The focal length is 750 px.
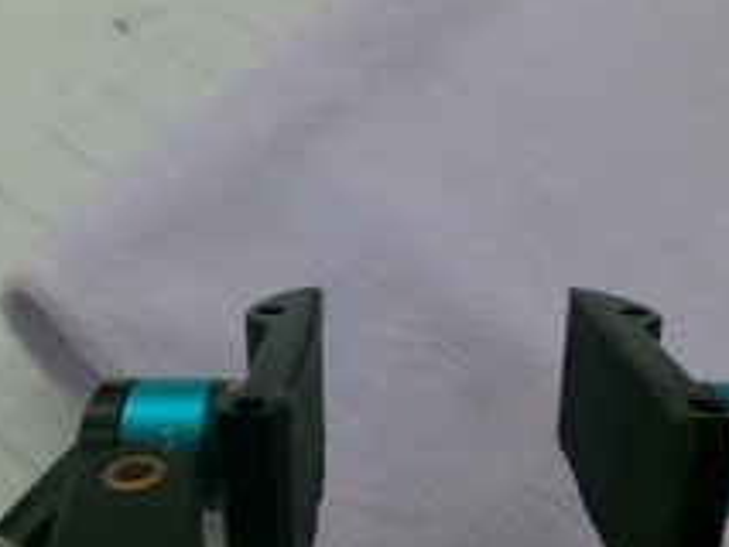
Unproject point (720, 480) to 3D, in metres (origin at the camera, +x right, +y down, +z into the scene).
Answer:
(0.035, 0.020, 0.071)

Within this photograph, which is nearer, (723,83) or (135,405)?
(135,405)

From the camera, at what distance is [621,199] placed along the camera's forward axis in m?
0.18

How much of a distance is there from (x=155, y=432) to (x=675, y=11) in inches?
7.71

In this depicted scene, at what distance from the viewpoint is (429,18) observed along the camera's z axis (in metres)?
0.21

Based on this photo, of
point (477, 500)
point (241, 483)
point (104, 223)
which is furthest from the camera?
point (104, 223)

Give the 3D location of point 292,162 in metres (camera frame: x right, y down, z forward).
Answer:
(-0.017, -0.027, 0.182)

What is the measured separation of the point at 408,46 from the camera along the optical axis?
0.20 m

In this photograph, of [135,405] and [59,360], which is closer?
[135,405]

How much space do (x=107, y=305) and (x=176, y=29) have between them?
9.0cm

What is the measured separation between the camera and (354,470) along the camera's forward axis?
142 millimetres

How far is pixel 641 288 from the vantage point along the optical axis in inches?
6.44

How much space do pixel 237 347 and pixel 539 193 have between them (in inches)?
3.15

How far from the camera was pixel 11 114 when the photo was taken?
0.626 feet

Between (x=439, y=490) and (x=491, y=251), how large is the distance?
0.06 m

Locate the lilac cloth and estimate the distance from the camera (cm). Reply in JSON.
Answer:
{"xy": [675, 162], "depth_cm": 18.3}

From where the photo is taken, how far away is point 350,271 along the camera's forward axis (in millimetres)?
166

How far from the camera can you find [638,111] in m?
0.19
